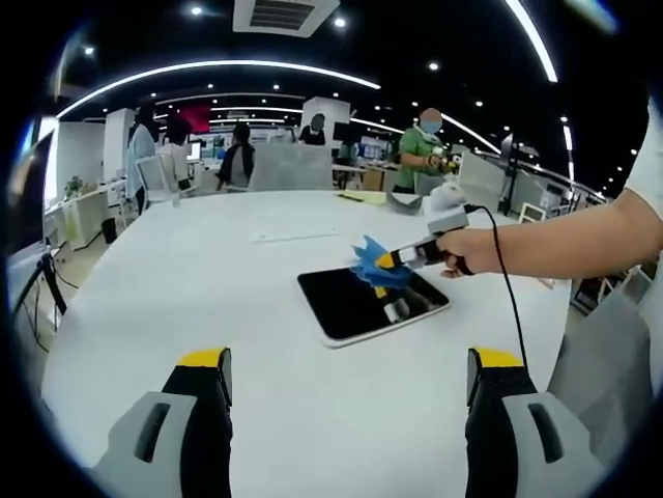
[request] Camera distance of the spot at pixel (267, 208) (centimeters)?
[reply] 74.7
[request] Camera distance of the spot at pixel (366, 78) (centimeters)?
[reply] 369.9
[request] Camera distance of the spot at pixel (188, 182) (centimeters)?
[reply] 145.9
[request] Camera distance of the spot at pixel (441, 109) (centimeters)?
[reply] 433.2
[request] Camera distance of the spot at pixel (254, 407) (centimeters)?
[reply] 16.2
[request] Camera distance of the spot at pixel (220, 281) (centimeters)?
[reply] 33.3
